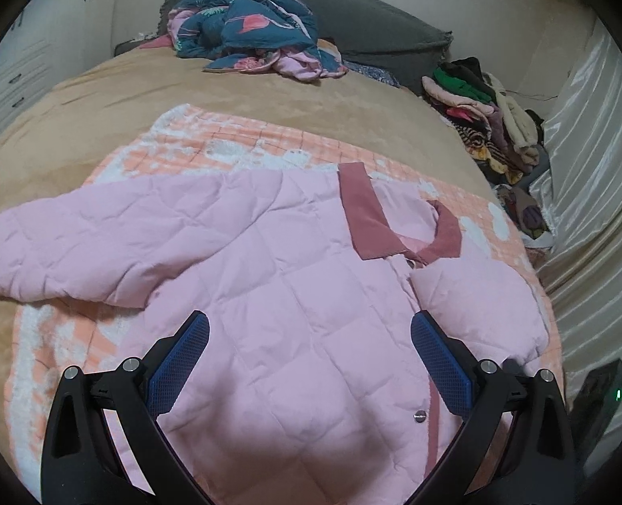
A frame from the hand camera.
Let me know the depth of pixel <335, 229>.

29.7 cm.

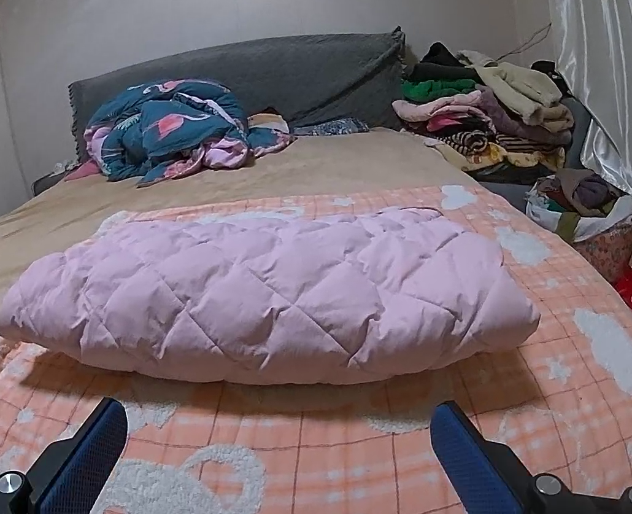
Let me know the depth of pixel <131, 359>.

31.8 cm.

